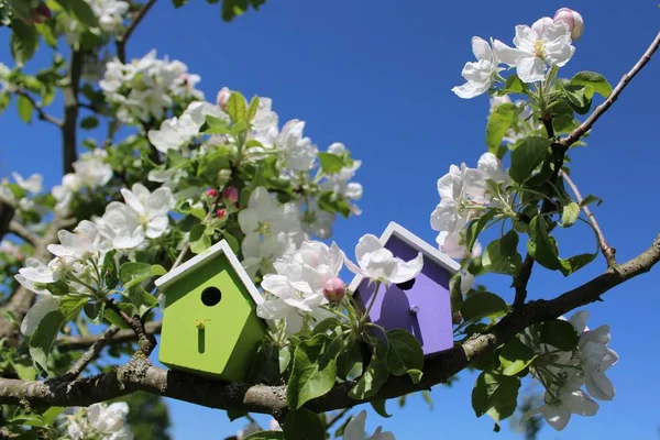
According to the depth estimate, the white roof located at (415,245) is 54.1 centimetres from the camera.
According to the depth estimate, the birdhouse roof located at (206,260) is 57.1 centimetres from the camera.
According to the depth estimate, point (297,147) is 78.0 centimetres from the camera.
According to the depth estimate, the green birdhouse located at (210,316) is 55.5 centimetres from the camera.
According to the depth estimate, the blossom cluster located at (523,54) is 54.0 centimetres from the camera.
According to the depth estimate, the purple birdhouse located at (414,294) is 53.4 centimetres from the camera.
